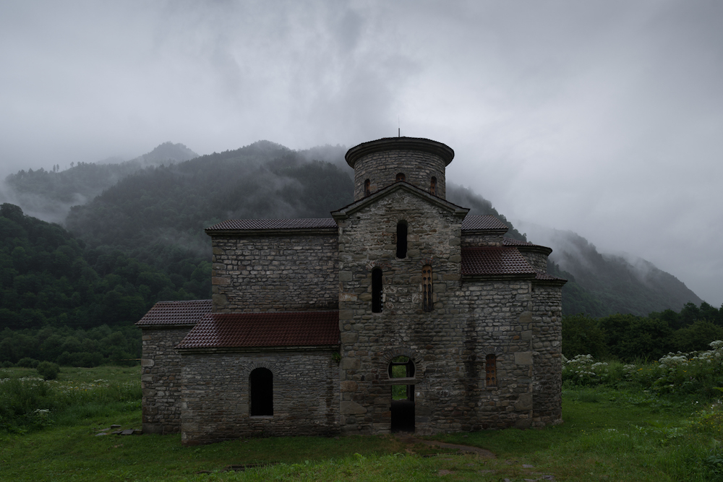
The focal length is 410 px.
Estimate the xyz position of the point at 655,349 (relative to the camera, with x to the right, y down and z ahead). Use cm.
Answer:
(2733, 1009, 3788)

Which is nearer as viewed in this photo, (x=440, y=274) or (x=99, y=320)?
(x=440, y=274)

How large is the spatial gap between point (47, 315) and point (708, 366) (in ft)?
219

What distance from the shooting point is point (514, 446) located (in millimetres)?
11812

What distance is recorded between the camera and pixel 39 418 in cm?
1659

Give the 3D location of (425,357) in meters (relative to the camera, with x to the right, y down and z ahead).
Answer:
(2.10, 3.82, 13.37)

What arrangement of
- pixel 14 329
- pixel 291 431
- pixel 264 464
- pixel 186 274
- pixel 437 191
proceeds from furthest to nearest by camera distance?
pixel 186 274, pixel 14 329, pixel 437 191, pixel 291 431, pixel 264 464

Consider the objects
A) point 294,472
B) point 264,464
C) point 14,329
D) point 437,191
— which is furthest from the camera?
point 14,329

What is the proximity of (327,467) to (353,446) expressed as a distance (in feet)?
9.11

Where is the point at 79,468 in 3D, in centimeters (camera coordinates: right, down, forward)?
(-804, 648, 1159)

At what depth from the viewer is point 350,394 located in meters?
13.2

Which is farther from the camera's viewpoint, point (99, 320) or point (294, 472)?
point (99, 320)

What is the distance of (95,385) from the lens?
25297mm

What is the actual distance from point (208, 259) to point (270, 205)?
16079mm

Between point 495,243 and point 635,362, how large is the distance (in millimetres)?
17494

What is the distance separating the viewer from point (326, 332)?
544 inches

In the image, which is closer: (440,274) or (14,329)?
(440,274)

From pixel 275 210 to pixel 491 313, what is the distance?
67.6 metres

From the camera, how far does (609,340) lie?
133 ft

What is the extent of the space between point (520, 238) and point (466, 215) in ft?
194

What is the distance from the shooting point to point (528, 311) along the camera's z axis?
1351 cm

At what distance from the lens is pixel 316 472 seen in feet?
30.2

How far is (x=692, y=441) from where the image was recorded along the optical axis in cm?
856
